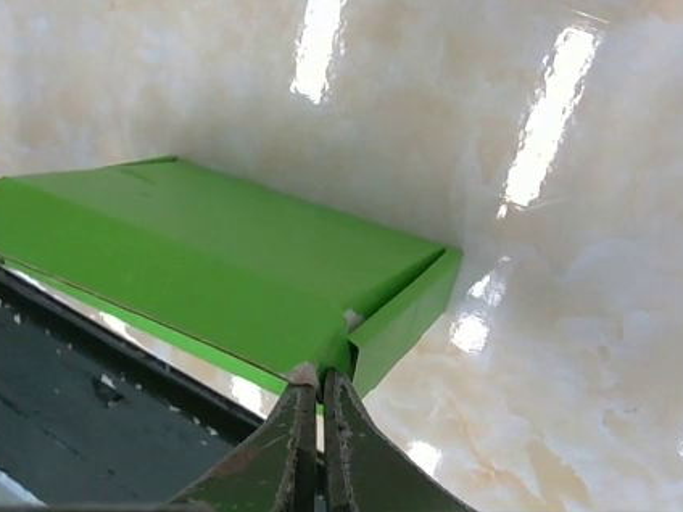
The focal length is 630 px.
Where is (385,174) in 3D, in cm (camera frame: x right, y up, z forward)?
(1.5, 2.8, 22.0)

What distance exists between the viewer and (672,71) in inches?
6.86

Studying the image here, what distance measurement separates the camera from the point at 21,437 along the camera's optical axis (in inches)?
13.98

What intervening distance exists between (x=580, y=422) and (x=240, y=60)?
0.175 metres

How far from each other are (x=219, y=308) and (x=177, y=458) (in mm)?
180

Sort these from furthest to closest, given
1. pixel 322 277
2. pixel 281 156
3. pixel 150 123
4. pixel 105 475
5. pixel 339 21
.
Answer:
pixel 105 475, pixel 150 123, pixel 281 156, pixel 339 21, pixel 322 277

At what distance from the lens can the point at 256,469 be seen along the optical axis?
8.6cm

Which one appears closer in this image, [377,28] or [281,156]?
[377,28]

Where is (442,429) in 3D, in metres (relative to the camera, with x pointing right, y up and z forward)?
(0.038, -0.065, 0.234)

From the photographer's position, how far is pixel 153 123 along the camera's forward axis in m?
0.262

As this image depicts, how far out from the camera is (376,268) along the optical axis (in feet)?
0.598

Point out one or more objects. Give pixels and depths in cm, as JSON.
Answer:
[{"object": "box", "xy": [195, 263], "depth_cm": 16.3}]

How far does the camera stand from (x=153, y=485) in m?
0.313

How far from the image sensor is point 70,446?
0.336m

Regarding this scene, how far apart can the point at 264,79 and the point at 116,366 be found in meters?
0.164

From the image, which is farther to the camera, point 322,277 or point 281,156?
point 281,156

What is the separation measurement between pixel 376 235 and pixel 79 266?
0.093 m

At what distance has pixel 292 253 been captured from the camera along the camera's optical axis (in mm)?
179
